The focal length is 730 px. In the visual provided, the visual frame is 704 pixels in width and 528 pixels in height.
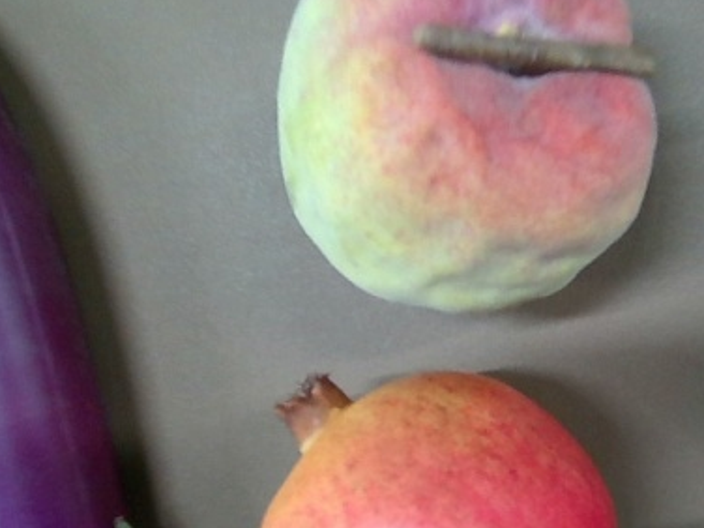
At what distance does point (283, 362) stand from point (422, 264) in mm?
88

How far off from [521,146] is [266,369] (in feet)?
0.38

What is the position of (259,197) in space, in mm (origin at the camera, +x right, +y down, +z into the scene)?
(-26, -19, 214)

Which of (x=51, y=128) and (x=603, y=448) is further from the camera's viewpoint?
(x=51, y=128)

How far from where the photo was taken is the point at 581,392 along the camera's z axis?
182mm

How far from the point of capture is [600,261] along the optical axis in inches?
7.09

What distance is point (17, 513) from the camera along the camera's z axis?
0.666ft

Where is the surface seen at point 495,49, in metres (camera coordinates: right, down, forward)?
(0.025, -0.037, 0.126)

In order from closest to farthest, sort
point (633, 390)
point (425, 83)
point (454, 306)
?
point (425, 83) → point (454, 306) → point (633, 390)

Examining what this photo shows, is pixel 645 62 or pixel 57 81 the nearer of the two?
pixel 645 62

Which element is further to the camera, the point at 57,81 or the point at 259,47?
the point at 57,81

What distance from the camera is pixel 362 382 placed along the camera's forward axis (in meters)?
0.20

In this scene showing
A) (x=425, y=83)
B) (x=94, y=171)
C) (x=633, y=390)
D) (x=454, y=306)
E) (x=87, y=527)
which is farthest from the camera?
(x=94, y=171)

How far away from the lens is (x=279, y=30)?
0.21 metres

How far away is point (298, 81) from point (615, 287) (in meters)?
0.10

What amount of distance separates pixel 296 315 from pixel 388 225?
0.09 metres

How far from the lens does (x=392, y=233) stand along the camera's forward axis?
0.13m

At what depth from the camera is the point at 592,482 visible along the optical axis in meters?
0.14

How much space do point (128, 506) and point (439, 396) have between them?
0.13 metres

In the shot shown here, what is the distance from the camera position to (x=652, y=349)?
0.18 meters

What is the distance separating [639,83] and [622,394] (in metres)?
0.08

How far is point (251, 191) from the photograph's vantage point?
0.21 meters

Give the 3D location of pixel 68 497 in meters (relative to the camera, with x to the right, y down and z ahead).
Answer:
(-0.077, 0.064, 0.205)
